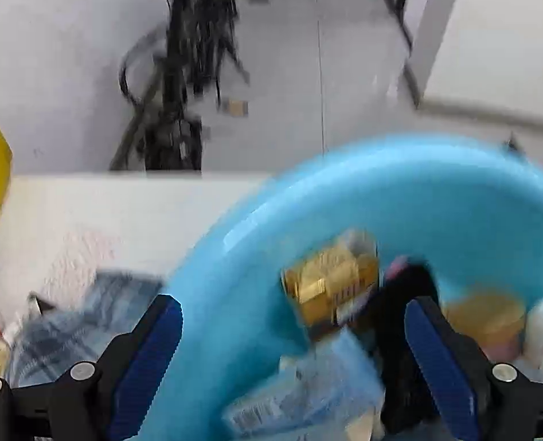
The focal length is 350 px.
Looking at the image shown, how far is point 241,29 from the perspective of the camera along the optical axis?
1666mm

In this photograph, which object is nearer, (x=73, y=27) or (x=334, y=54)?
(x=73, y=27)

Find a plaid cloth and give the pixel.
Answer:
(65, 335)

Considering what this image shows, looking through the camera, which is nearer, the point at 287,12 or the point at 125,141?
the point at 125,141

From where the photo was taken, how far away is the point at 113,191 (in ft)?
1.037

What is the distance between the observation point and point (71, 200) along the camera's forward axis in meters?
0.310

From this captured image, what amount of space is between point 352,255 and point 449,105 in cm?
147.7

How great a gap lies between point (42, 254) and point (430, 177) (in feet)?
1.056

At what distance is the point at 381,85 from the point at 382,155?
4.756 ft

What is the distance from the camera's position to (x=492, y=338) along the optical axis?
164 mm

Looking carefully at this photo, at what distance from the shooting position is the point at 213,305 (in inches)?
5.34

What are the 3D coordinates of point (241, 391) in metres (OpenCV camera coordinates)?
(-0.016, 0.087, 0.163)

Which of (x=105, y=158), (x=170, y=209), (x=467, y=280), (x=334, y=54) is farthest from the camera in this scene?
(x=334, y=54)

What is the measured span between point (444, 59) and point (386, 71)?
345 mm

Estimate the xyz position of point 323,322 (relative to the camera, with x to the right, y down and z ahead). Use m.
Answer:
(0.026, 0.052, 0.173)

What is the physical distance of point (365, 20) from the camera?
1.746m

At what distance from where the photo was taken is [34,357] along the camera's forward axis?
0.519 feet

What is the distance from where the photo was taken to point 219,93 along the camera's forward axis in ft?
4.423
